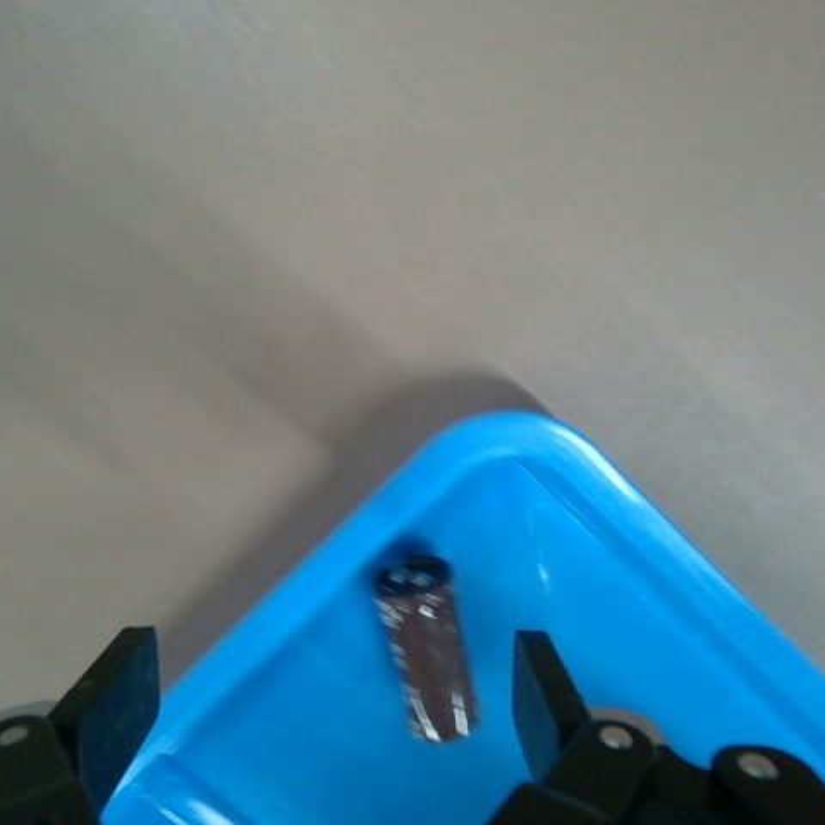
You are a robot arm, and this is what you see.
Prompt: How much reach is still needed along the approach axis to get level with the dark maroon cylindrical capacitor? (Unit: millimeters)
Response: 60 millimeters

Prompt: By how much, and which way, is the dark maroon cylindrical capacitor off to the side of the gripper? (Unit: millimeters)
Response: right: 23 millimeters

